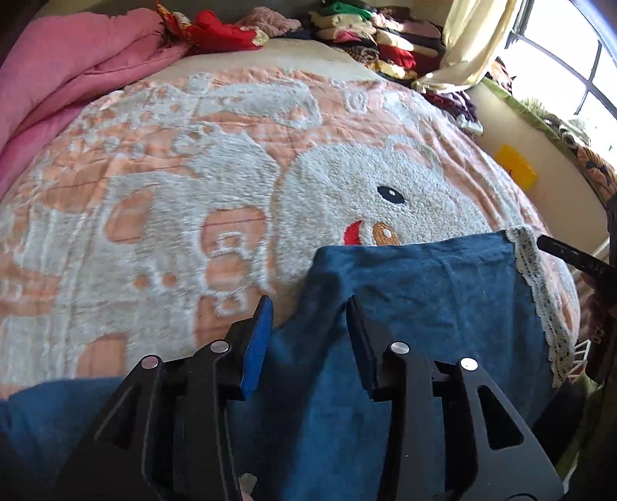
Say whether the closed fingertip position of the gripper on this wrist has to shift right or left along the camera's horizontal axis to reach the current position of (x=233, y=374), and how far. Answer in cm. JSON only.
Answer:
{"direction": "left", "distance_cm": 2.4}

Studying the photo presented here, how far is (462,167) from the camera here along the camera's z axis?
30.3 cm

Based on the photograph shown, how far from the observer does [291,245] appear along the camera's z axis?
16.5 centimetres

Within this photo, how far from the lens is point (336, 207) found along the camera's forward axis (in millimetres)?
195

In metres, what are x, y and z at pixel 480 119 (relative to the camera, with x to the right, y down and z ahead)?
(1.215, -0.886, 1.155)

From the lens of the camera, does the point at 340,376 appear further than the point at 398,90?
No

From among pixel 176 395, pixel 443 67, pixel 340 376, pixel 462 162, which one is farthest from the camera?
pixel 443 67

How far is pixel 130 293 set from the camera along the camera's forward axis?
0.394 feet

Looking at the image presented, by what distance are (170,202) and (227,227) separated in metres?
0.057

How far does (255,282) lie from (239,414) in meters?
0.080

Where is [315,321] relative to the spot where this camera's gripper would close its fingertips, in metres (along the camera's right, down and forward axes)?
(0.004, 0.005, -0.011)

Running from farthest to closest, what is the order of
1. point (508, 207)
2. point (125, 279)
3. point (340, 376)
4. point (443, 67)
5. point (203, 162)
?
point (443, 67) → point (508, 207) → point (203, 162) → point (125, 279) → point (340, 376)

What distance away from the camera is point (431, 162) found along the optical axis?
29.4 centimetres

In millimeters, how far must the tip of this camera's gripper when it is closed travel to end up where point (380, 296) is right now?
45

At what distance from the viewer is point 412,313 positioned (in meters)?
0.132

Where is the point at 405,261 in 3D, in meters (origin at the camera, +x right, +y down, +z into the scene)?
(0.068, 0.011, 0.154)

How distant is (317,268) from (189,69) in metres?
0.662

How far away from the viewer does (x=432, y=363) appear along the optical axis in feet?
0.222

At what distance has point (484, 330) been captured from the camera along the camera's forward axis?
0.452 feet

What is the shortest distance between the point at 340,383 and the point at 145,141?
28.7 centimetres

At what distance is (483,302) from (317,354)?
0.470ft

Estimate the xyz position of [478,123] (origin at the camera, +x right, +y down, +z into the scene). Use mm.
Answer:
(1100, -790, 1075)

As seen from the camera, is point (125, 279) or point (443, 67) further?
point (443, 67)

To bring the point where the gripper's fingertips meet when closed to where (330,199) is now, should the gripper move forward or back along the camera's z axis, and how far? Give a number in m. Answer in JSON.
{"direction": "forward", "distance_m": 0.069}

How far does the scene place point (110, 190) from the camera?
157 millimetres

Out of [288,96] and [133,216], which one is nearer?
[133,216]
